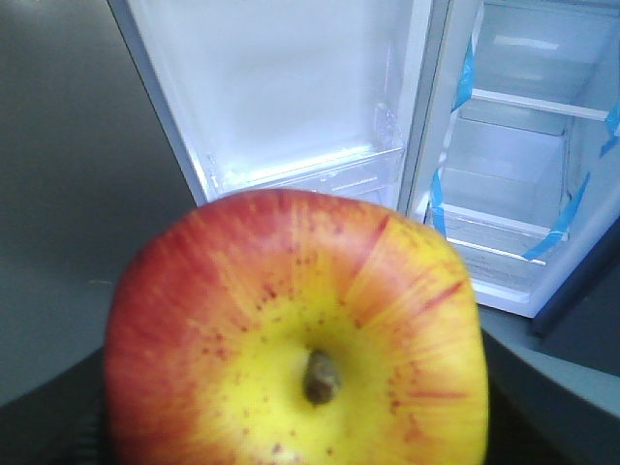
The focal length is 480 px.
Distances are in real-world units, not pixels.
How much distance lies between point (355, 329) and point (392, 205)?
2.643ft

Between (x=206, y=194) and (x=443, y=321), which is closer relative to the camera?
(x=443, y=321)

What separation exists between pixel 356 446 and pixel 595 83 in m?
1.231

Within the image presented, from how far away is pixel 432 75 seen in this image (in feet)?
2.222

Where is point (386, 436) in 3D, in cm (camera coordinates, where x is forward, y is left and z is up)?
(7.7, -1.3, -3.5)

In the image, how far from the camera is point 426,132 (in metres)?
0.804

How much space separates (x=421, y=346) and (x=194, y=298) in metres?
0.038

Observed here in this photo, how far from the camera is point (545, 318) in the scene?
114.5 cm

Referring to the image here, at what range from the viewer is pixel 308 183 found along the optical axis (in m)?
0.707

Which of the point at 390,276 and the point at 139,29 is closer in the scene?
the point at 390,276

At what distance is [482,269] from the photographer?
121.9cm

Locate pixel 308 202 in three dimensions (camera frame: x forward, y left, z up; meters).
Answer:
(0.087, 0.000, 0.003)

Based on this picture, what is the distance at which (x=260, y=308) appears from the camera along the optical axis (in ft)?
0.263

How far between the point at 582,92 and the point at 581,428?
131.4 cm

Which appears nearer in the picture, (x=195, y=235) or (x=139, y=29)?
(x=195, y=235)

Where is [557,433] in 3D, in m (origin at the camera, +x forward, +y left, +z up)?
(0.067, -0.034, -0.030)

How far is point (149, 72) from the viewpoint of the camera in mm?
518

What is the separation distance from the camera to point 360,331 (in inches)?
3.19

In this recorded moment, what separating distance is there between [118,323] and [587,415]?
0.248 ft

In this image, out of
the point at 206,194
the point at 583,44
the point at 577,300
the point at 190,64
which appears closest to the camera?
the point at 190,64

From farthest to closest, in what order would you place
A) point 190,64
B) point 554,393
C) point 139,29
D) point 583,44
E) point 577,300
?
1. point 583,44
2. point 577,300
3. point 190,64
4. point 139,29
5. point 554,393

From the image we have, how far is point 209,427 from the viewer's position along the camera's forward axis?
75 mm

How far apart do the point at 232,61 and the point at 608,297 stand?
32.52 inches
